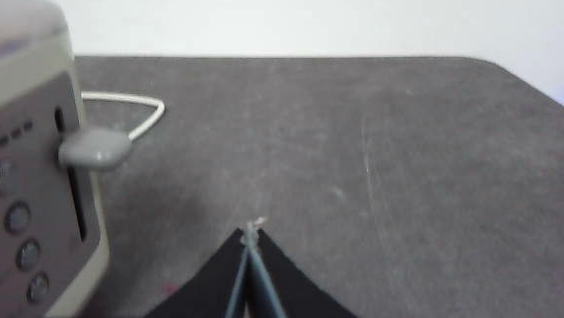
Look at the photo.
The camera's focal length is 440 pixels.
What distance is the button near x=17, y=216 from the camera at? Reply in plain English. In this image, the depth of the button near x=17, y=216 is roughly 18.9 cm.
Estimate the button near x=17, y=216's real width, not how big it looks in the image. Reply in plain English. The real width of the button near x=17, y=216 is roughly 1.3 cm.
